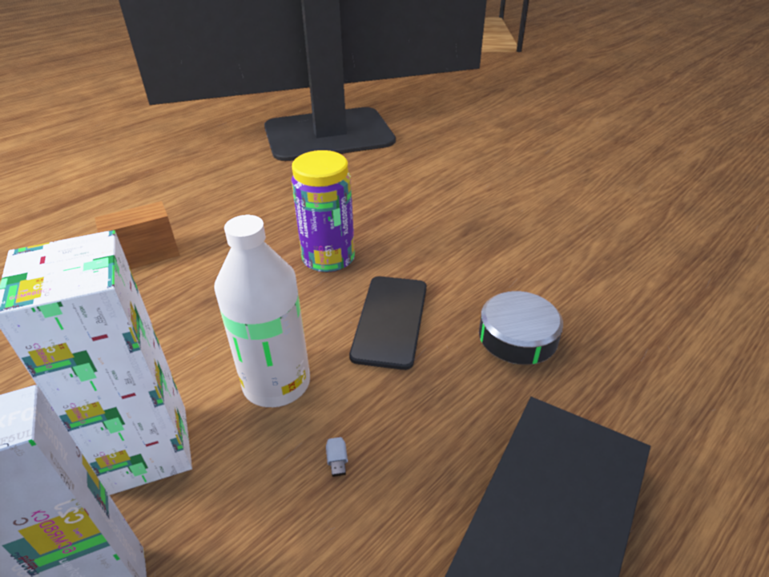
closer to camera: the USB stick located at (336, 456) or the monitor located at (300, 57)?
USB stick
Judging by depth only, is the block located at (142, 233) nearer to the viewer than the bottle located at (262, 316)? True or false?
False.
Estimate the depth separation of pixel (163, 3) relative to pixel (517, 526). Measure in cm. Number only.
39.3
quick q: pixel (293, 53) under 170 cm from the cam? True or false?
True.
Work out how far pixel (283, 280) is from the camera's viewpoint. Measure in cm. Number only.
45.3
Give me the depth of pixel (245, 371). Measure in cm. Number only.
49.9
Judge whether pixel (749, 477) lies more than 69 cm away from the camera. True or false?
False.
